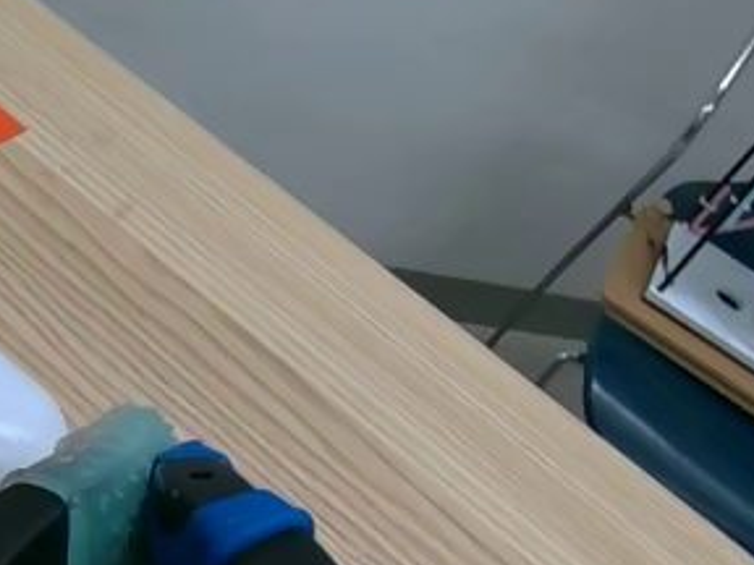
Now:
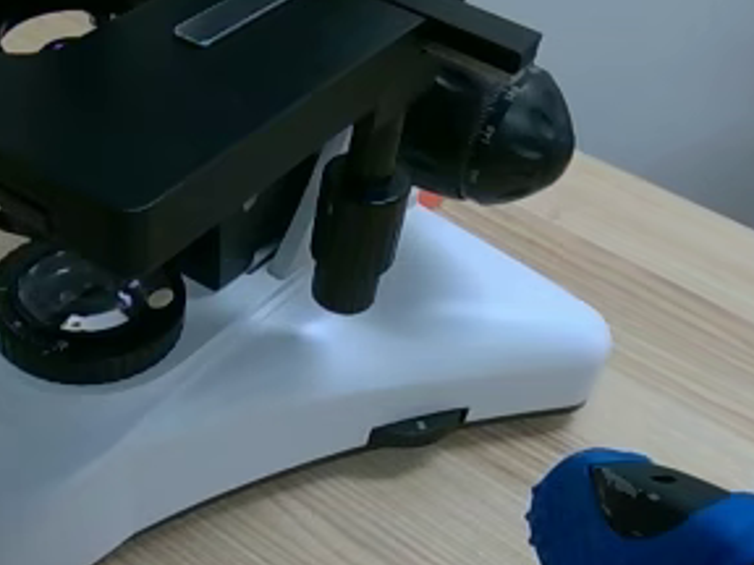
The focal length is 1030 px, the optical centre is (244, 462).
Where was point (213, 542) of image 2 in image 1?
out of view
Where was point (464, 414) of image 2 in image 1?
out of view
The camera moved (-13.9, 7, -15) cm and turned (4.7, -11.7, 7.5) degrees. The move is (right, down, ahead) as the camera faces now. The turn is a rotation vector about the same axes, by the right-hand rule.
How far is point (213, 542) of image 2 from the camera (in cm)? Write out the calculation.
Same point in image 1: out of view, so can't triangulate
Depth ~ 37.8 cm
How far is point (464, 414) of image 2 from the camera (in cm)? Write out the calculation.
Same point in image 1: out of view, so can't triangulate
Depth ~ 41.0 cm
